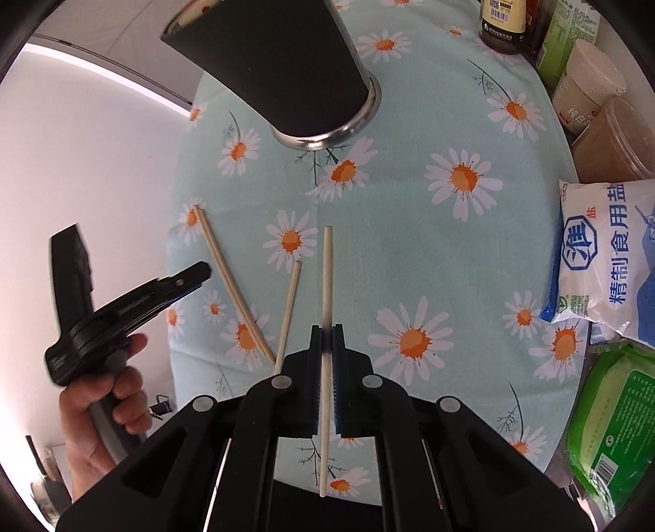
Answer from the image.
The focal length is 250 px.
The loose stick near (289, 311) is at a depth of 21.5 centimetres.
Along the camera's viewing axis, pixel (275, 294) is 22.2 centimetres out.
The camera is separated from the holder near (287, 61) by 11.3 centimetres.
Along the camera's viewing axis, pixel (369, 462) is 18.2 centimetres out.
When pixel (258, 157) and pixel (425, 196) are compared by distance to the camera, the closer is pixel (425, 196).
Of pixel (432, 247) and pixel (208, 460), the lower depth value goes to pixel (208, 460).
